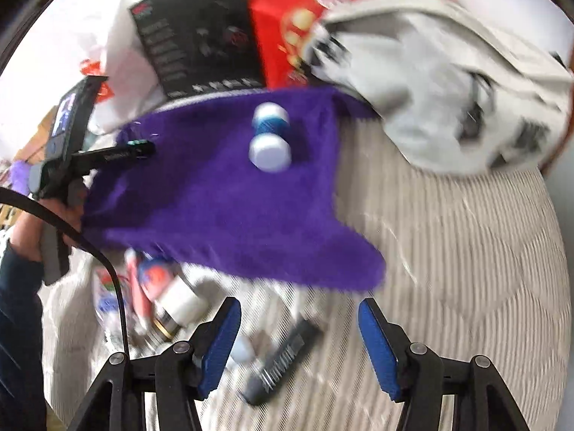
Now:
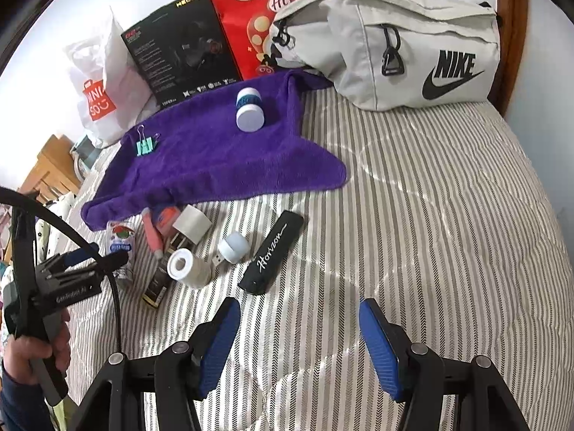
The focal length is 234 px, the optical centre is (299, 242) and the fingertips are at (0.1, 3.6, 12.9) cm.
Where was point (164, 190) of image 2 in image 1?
[152, 245]
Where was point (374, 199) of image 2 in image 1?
[408, 311]
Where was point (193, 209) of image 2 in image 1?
[185, 288]
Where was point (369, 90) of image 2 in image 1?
[430, 150]
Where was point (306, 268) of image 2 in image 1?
[316, 388]
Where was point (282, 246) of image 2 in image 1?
[291, 362]
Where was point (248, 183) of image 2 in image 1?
[258, 265]
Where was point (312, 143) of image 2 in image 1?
[348, 226]
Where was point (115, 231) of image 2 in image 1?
[103, 282]
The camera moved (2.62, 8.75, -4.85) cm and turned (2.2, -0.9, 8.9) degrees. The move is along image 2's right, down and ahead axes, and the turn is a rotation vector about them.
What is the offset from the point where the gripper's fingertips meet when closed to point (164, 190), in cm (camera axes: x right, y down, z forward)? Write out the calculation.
In image 1: (152, 245)
Lens distortion: too large to triangulate
Depth by eye ≈ 22.9 cm
Right of the camera ≈ -15.4 cm
Down from the camera ≈ -5.9 cm
From the fingertips = (right, down, depth) - fingertips = (-15.4, -5.9, 22.9) - (0.1, 3.6, 12.9) = (-15.5, -9.5, 10.0) cm
If I closed now, would that point be between the fingertips? no
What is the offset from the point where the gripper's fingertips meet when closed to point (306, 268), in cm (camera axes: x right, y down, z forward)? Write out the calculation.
In image 1: (316, 388)
Lens distortion: too large to triangulate
Depth by eye ≈ 19.1 cm
Right of the camera = (x - centre x) × depth / focal length = (306 - 299) × 19.1 / 234 = 0.6 cm
Down from the camera = (y - centre y) × depth / focal length = (268 - 242) × 19.1 / 234 = 2.1 cm
From the fingertips = (right, down, depth) - fingertips = (0.6, 2.1, 19.1) - (0.1, 3.6, 12.9) = (0.5, -1.5, 6.2) cm
If I closed now, would that point be between the fingertips? no
